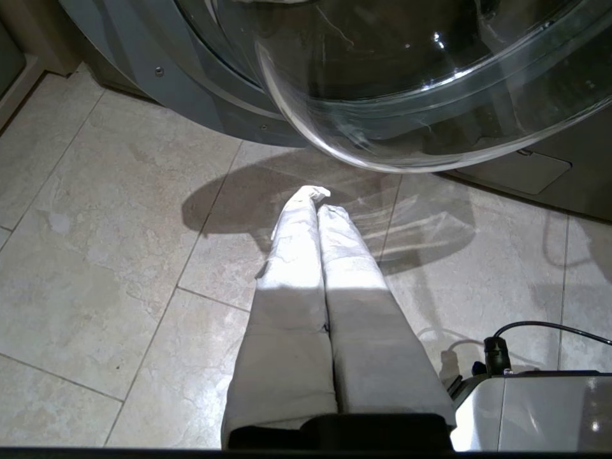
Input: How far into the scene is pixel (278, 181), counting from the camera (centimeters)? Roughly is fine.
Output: 83 cm
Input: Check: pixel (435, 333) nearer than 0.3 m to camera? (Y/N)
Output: N
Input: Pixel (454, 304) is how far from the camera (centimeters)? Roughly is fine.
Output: 76 cm
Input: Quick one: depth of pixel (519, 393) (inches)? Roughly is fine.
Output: 18 in
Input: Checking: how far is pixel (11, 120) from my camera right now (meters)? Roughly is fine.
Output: 0.83 m
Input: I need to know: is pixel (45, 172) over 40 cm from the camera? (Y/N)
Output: Y
